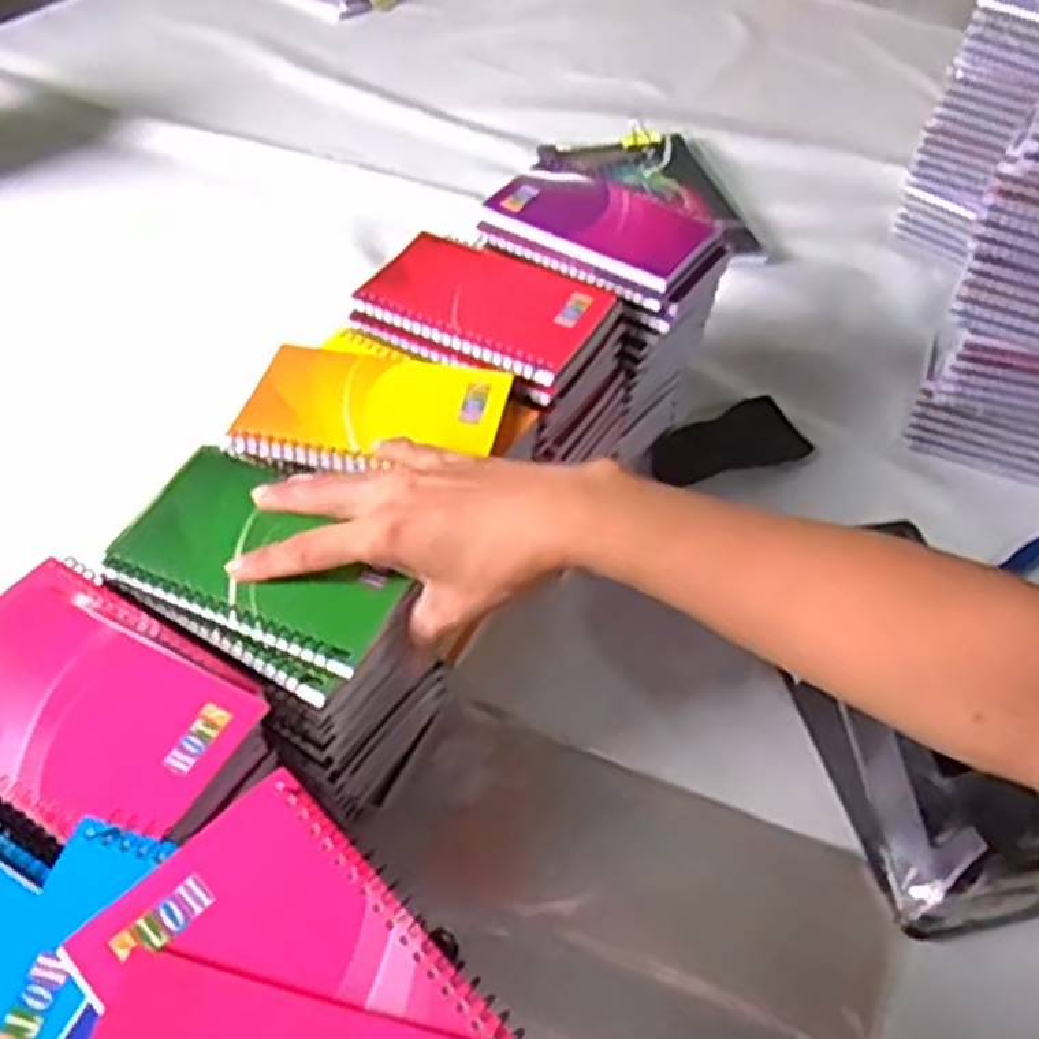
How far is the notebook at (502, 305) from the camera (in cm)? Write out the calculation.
Endpoints: (387, 262), (592, 352)
Real span ~ 12.9 cm
Span in pixels = sqrt((592 - 387)**2 + (352 - 262)**2) = 224 px
Focal length ~ 1040 px
Distance = focal length * real span / span in pixels = 1040 * 12.9 / 224 = 59.9 cm
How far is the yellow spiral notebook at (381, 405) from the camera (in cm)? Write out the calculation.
Endpoints: (246, 400), (499, 428)
Real span ~ 13.1 cm
Span in pixels = sqrt((499 - 246)**2 + (428 - 400)**2) = 255 px
Distance = focal length * real span / span in pixels = 1040 * 13.1 / 255 = 53.4 cm
